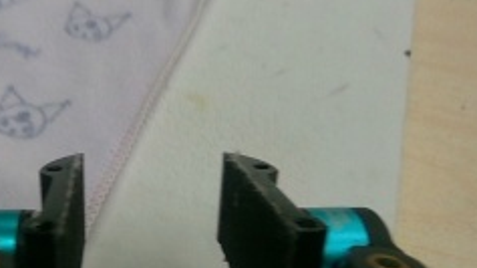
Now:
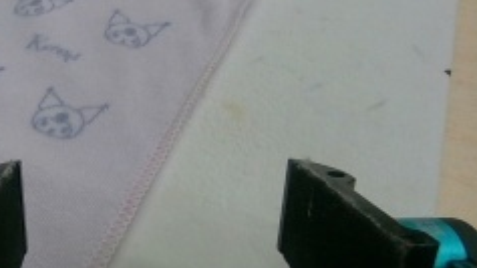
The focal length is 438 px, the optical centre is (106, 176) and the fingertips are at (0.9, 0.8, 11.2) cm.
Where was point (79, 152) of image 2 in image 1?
[41, 151]
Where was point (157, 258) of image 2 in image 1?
[124, 257]
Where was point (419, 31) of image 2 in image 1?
[379, 12]
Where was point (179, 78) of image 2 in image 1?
[141, 70]
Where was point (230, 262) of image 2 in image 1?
[196, 257]
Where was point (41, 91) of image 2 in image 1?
[1, 90]
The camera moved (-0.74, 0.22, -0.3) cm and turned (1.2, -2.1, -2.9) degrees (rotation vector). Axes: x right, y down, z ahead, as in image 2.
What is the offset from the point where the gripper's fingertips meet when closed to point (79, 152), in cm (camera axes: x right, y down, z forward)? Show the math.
In image 1: (41, 151)
Lens distortion: small
Without the rotation = (41, 151) rotated by (-1.2, 2.1, 2.9) degrees = (58, 157)
Shift in x = 58 - 79 = -21 px
Pixels from centre = 58 - 106 = -48 px
Depth = (focal length * move right - pixels from centre * move ahead) / shift = (438 * (-0.74) - (-48) * (-0.3)) / (-21) = (-324.12 - 14.4) / (-21) = -338.52 / (-21) = 16.1 cm
Right of the camera = (x - centre x) * depth / focal length = (79 - 106) * 16.1 / 438 = -1.0 cm
Down from the camera = (y - centre y) * depth / focal length = (152 - 176) * 16.1 / 438 = -0.9 cm
From the fingertips = (right, down, depth) - fingertips = (-1.0, -0.9, 16.1) - (0.9, 0.8, 11.2) = (-1.9, -1.7, 4.9) cm
Would the fingertips close on that exact spot? no
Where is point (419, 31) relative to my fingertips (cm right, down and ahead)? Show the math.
In image 1: (379, 12)
Lens distortion: small, but the shift is too small to rely on once the turn is undone
Depth ~ 19.4 cm
Right of the camera ~ 14.0 cm
Down from the camera ~ -6.5 cm
From the fingertips = (right, down, depth) - fingertips = (14.0, -6.5, 19.4) - (0.9, 0.8, 11.2) = (13.1, -7.3, 8.2) cm
Would the fingertips close on that exact spot? no
